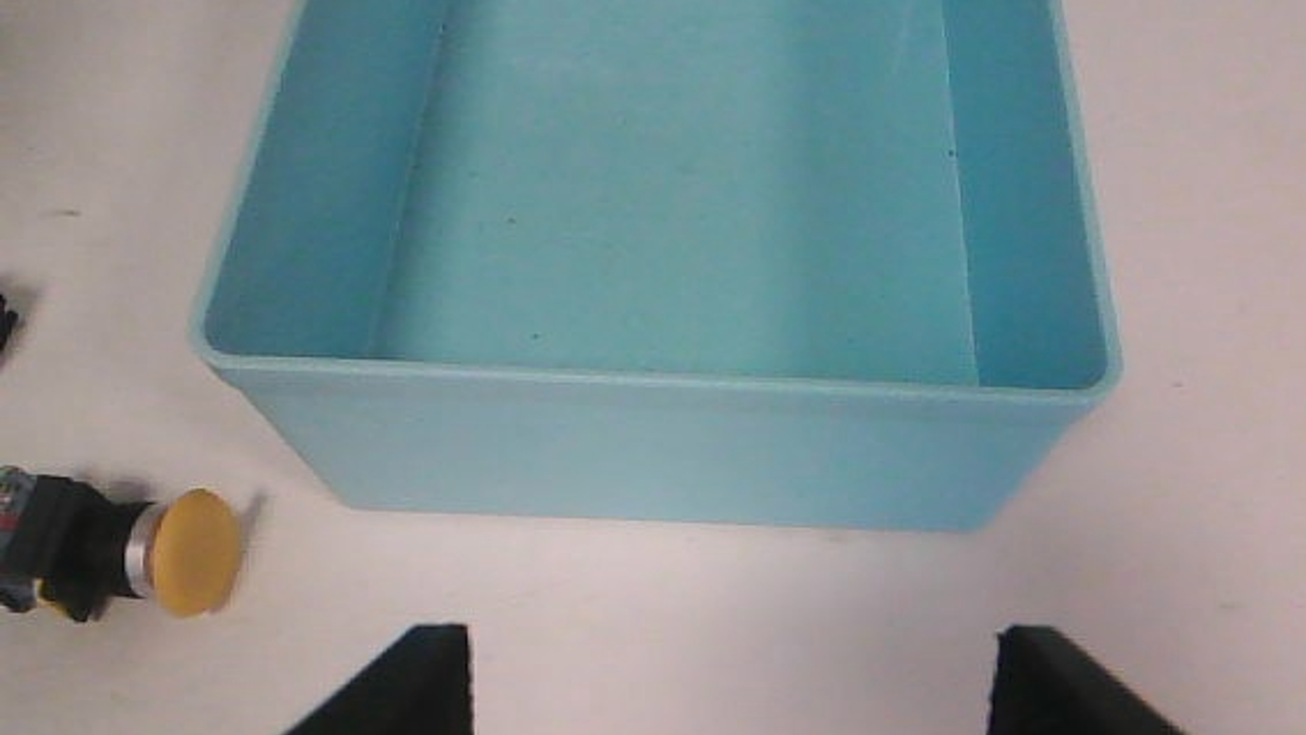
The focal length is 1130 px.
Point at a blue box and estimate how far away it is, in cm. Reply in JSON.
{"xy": [648, 213], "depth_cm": 43.5}
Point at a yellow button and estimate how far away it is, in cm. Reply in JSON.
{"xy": [196, 540], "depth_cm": 34.4}
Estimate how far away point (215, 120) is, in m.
0.455
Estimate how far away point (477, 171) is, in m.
0.443
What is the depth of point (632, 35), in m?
0.481
